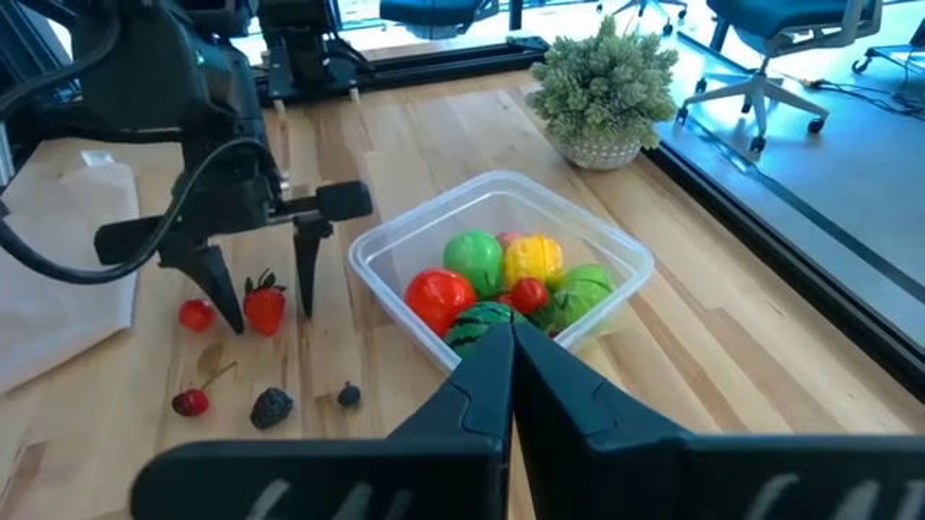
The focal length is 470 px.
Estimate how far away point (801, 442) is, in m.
0.036
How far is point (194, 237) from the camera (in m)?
0.320
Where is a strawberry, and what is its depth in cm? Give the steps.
Location: (263, 306)
Opposite edges: (243, 303), (285, 303)
Apparent size = 285 - 243 = 42 px
Physical size ≈ 3.2 cm
Distance = focal length * physical size / apparent size = 470 * 3.2 / 42 = 35.8 cm
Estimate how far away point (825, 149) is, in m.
2.380
